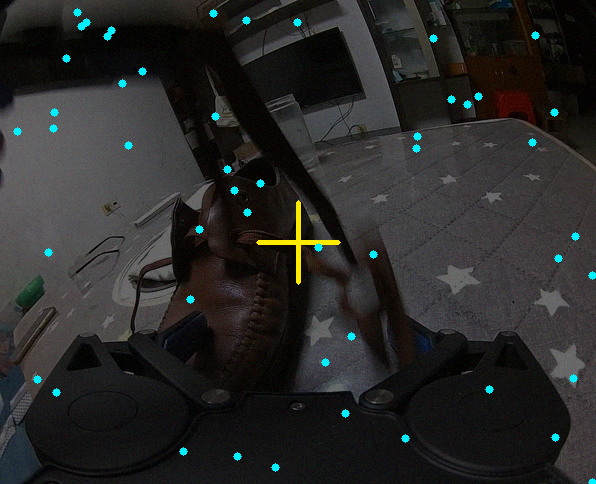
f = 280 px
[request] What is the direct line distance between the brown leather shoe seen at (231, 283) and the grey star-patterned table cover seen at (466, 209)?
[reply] Somewhere around 21.5 cm.
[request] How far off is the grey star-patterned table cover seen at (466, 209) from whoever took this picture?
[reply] Its depth is about 22.6 cm.
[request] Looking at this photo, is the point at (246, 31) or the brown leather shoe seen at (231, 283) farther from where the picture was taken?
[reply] Farther: the point at (246, 31)
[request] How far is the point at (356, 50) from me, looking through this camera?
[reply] About 180.2 cm from the camera.
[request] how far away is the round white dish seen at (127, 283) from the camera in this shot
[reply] 36.3 cm, roughly.
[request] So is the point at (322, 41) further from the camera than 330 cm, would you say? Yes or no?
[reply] No
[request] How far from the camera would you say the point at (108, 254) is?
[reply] Roughly 55.1 cm.
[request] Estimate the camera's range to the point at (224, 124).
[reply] It's roughly 239.7 cm from the lens.
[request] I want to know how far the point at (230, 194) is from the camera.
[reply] About 17.4 cm.
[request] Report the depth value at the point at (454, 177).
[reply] 28.6 cm.
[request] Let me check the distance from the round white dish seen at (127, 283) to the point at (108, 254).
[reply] Around 27.1 cm, point to point.
